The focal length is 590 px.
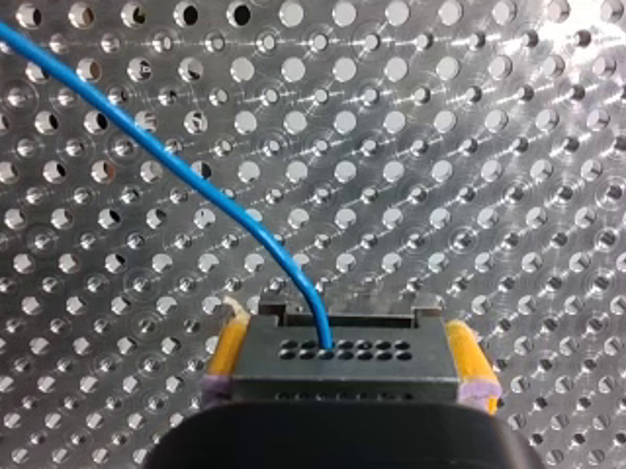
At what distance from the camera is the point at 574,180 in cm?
24.1

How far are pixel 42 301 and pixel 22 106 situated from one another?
0.085 meters

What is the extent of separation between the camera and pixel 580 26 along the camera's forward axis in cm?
22.5

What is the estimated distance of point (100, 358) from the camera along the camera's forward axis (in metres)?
0.275

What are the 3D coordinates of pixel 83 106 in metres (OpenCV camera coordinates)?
(-0.092, -0.051, 0.243)

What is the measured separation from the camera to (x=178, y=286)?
0.263m

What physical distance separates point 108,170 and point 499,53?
0.546 ft

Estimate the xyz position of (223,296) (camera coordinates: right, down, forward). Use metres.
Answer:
(-0.040, 0.027, 0.263)

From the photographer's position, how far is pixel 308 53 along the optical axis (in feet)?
0.764

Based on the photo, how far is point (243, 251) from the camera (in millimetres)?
257

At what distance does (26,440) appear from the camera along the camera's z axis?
0.950 ft

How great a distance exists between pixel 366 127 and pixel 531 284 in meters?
0.100

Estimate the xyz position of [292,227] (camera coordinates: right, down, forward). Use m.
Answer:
(-0.009, -0.003, 0.252)

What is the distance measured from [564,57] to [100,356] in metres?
0.236

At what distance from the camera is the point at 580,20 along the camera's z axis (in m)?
0.224

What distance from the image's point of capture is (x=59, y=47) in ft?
0.778

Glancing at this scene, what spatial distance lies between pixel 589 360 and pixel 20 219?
0.859ft

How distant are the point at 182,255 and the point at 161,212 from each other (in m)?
0.021
